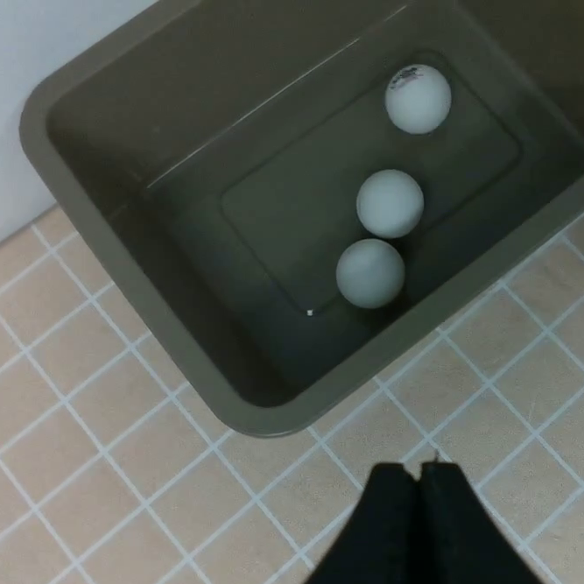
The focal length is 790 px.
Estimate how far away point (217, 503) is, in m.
0.441
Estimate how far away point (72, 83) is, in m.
0.389
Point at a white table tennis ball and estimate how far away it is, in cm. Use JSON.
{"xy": [417, 94], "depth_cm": 45.8}
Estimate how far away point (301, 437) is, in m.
0.452
